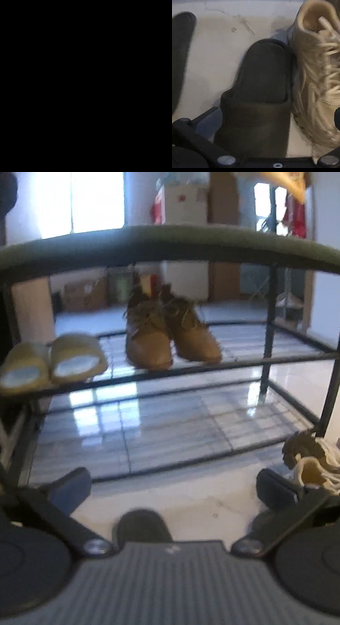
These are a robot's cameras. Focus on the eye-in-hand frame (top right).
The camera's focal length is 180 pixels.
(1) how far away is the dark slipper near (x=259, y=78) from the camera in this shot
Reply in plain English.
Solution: 29.9 centimeters from the camera.
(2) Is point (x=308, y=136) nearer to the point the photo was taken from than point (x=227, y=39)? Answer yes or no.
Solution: Yes.
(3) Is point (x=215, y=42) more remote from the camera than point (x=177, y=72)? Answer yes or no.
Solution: Yes.
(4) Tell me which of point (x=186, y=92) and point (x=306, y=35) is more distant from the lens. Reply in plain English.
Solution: Point (x=186, y=92) is the more distant one.
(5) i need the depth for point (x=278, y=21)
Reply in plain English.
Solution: It's 39.5 centimeters away.
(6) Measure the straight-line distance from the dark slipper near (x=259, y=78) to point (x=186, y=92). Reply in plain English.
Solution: That's roughly 15.9 centimeters.
